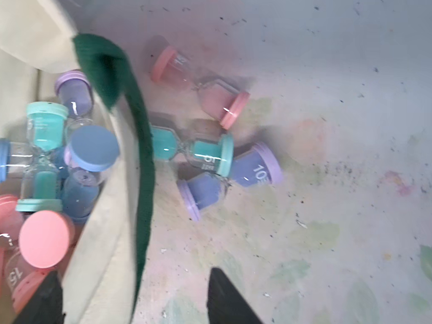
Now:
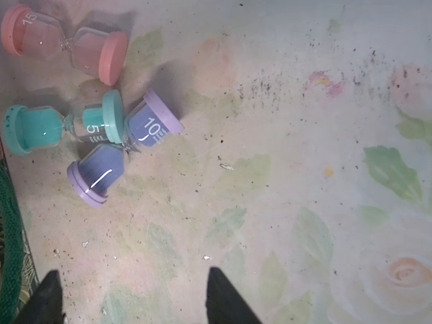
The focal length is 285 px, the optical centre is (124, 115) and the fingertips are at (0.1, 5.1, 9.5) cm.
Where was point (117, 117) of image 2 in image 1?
[232, 156]
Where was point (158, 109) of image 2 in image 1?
[269, 160]
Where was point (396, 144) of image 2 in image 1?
out of view
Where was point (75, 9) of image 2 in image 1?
[206, 61]
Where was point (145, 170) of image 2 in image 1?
[231, 205]
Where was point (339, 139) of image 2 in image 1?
[401, 231]
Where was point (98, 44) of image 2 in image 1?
[227, 95]
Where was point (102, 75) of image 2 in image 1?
[226, 120]
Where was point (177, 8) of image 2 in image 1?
[289, 87]
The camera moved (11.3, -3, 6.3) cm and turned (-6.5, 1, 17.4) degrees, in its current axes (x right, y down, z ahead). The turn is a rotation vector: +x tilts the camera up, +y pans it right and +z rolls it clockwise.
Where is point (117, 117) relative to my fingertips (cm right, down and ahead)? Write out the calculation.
Same point in image 1: (232, 156)
Lens distortion: small
With the camera's turn undone = (232, 156) rotated by (6.5, -1, -17.4) degrees = (228, 91)
Shift in x = 228 - 117 = 111 px
Pixels from centre = 228 - 124 = 104 px
Depth = (focal length × move right - pixels from centre × move ahead) / shift = (285 × 11.3 - 104 × 6.3) / 111 = (3220.5 - 655.2) / 111 = 2565.3 / 111 = 23.1 cm
Right of the camera = (x - centre x) × depth / focal length = (117 - 124) × 23.1 / 285 = -0.6 cm
Down from the camera = (y - centre y) × depth / focal length = (117 - 115) × 23.1 / 285 = 0.2 cm
From the fingertips = (right, down, depth) - fingertips = (-0.6, 0.2, 23.1) - (0.1, 5.1, 9.5) = (-0.7, -4.9, 13.6) cm
Would closing now pinch that exact spot? no
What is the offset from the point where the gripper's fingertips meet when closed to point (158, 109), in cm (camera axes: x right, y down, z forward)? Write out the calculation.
Same point in image 1: (269, 160)
Lens distortion: small
With the camera's turn undone = (269, 160) rotated by (6.5, -1, -17.4) degrees = (264, 84)
Shift in x = 264 - 158 = 106 px
Pixels from centre = 264 - 124 = 140 px
Depth = (focal length × move right - pixels from centre × move ahead) / shift = (285 × 11.3 - 140 × 6.3) / 106 = (3220.5 - 882) / 106 = 2338.5 / 106 = 22.1 cm
Right of the camera = (x - centre x) × depth / focal length = (158 - 124) × 22.1 / 285 = 2.6 cm
Down from the camera = (y - centre y) × depth / focal length = (109 - 115) × 22.1 / 285 = -0.5 cm
From the fingertips = (right, down, depth) - fingertips = (2.6, -0.5, 22.1) - (0.1, 5.1, 9.5) = (2.5, -5.6, 12.6) cm
Would closing now pinch that exact spot? no
